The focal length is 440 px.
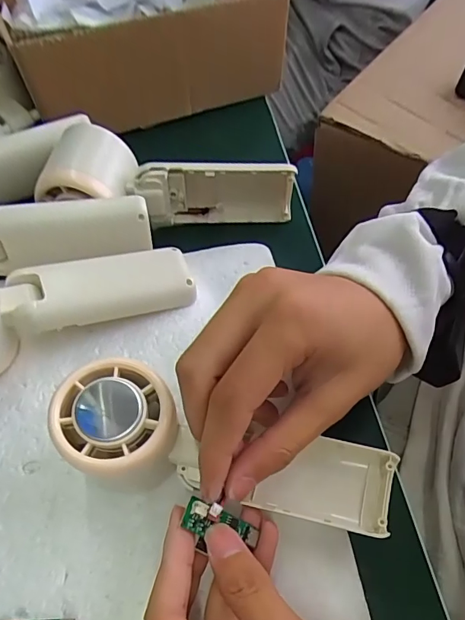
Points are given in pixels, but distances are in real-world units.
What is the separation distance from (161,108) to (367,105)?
0.615 ft

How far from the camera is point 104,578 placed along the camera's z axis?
201mm

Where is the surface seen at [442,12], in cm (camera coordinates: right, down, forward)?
(21.9, -29.0, 53.9)

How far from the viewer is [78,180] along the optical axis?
0.302 m

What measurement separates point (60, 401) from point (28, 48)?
9.87 inches

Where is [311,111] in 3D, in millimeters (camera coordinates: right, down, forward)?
(132, -297, 814)

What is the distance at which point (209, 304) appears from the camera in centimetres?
30.3

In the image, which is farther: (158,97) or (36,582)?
(158,97)

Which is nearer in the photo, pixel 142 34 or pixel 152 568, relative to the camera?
pixel 152 568

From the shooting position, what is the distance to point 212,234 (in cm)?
35.7

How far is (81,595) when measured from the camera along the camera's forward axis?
19.7cm

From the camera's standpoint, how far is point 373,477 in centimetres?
20.9

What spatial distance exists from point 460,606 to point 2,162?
44.1cm

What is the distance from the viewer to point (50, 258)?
0.304 meters

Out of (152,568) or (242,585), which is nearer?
(242,585)

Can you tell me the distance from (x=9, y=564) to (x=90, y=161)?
26.2 cm

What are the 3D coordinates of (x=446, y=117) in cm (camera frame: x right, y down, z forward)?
(20.1, -16.6, 45.9)

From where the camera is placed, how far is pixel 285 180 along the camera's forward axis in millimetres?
326

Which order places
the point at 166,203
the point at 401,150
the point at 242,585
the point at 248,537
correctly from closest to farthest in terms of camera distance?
the point at 242,585
the point at 248,537
the point at 166,203
the point at 401,150

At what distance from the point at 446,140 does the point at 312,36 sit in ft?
1.398

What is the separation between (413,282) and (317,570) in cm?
15.3

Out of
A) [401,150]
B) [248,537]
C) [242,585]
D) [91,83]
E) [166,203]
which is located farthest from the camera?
[401,150]

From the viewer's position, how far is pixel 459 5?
0.554 metres
